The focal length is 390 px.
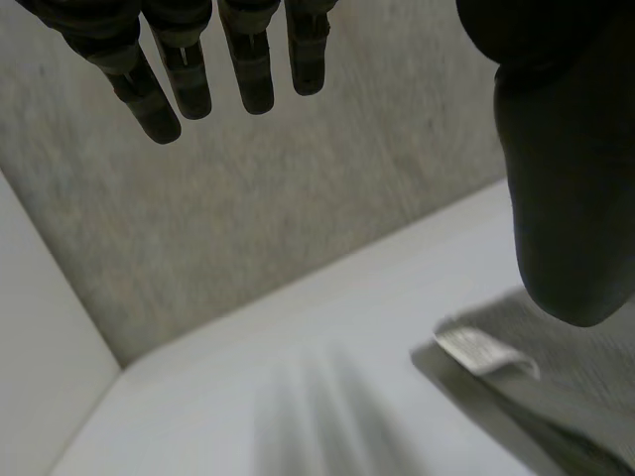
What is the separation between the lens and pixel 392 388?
28.2 cm

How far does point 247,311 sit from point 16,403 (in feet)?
1.017

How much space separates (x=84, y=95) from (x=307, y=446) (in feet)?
2.002

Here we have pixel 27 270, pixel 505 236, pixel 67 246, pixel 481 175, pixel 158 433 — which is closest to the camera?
pixel 158 433

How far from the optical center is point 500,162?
724mm

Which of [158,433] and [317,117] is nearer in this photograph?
[158,433]

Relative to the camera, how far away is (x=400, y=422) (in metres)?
0.246

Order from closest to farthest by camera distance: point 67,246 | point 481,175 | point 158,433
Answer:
point 158,433, point 67,246, point 481,175

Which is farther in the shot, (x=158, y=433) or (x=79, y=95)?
(x=79, y=95)

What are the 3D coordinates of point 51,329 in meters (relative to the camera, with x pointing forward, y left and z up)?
(0.522, 0.361, -0.120)

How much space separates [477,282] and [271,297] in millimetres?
371

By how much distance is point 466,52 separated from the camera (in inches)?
26.95

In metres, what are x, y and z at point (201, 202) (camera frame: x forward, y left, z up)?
(0.645, 0.193, 0.064)

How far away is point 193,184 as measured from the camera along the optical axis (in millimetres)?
639

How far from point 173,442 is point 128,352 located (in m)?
0.362

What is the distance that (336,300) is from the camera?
499 millimetres

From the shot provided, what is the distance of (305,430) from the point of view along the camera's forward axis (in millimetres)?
280

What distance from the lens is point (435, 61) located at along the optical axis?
67.7 cm

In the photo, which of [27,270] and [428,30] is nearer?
[27,270]

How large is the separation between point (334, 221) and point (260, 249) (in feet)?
0.453

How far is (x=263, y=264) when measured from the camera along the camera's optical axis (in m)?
0.675

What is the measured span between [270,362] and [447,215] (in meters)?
0.400

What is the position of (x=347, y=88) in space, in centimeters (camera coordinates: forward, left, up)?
(65.8, -5.0, 25.9)
